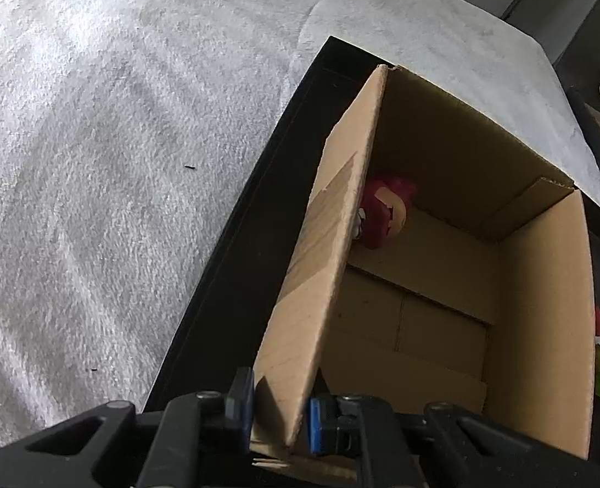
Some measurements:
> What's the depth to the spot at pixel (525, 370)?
roughly 17.2 centimeters
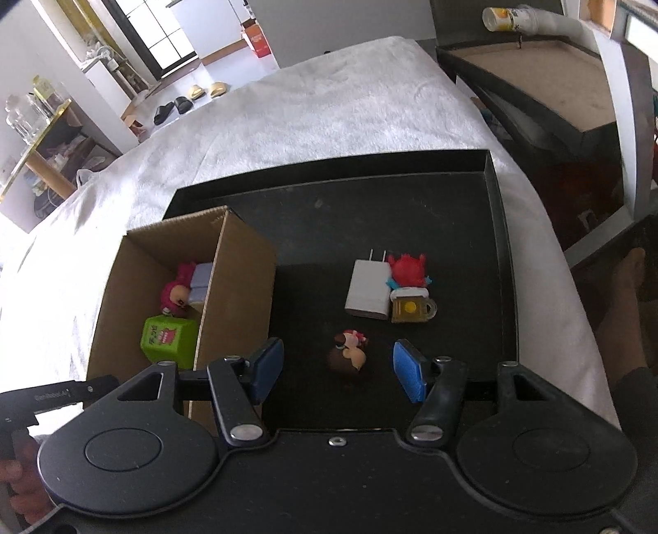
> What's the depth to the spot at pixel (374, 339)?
roughly 23.8 centimeters
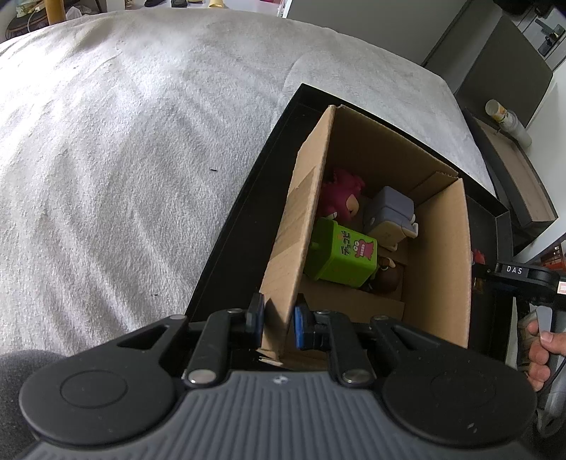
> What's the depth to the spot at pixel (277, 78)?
roughly 27.6 centimeters
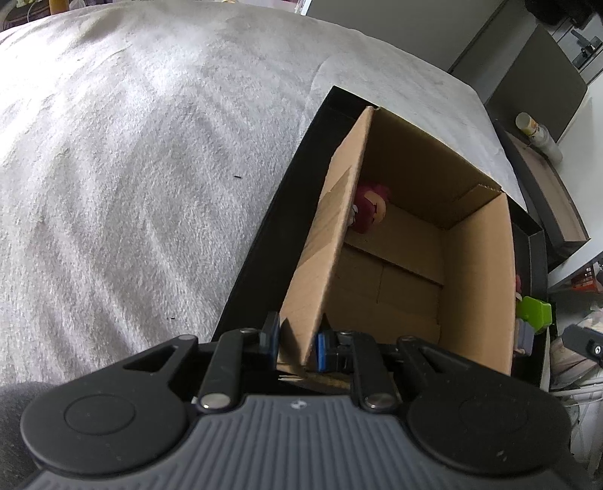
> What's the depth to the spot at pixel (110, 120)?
roughly 16.7 centimeters
